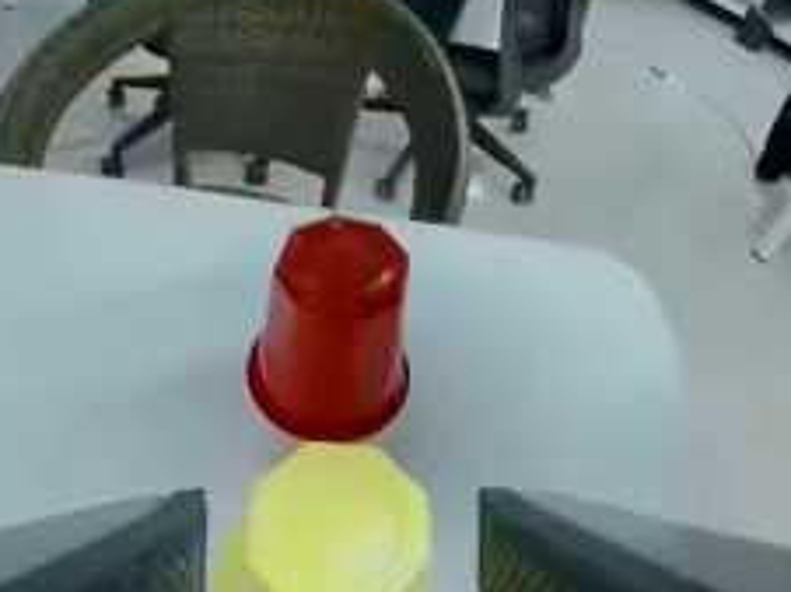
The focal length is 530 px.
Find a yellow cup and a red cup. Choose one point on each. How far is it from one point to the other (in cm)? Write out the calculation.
Yellow cup: at (327, 569), depth ≈ 11.5 cm
Red cup: at (327, 369), depth ≈ 18.6 cm
Difference across the image ≈ 3.2 cm
Depth difference = 18.6 - 11.5 = 7.1 cm
Total distance = √(difference across the image² + depth difference²) = √(3.2² + 7.1²) = 7.8 cm
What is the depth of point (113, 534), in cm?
8.5
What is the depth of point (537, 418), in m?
0.226
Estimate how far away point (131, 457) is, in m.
0.196
